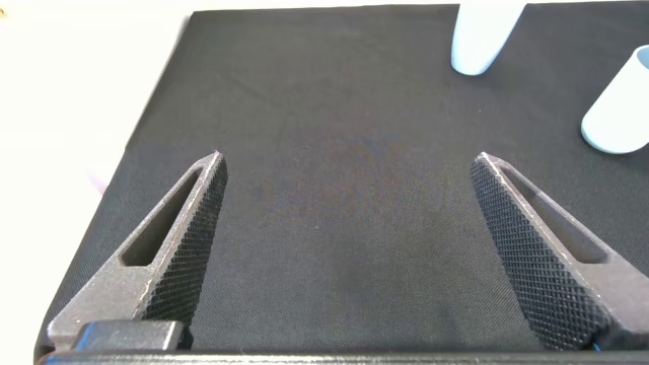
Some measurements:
Input: Tell me which of the blue cup at (485, 37) and the white cup at (620, 106) is more distant from the lens.
Output: The blue cup
Input: Tell me which of the spot at (264, 188) and the spot at (602, 39) is more distant from the lens.
Output: The spot at (602, 39)
Input: Tell me which of the spot at (159, 49) and the spot at (554, 134) is more distant from the lens.
Output: The spot at (159, 49)
Input: Tell me which of the spot at (27, 90) and the spot at (138, 274) is more distant from the lens.
Output: The spot at (27, 90)
Input: I want to know how far the spot at (332, 120) is from the camera.
Output: Around 0.444 m
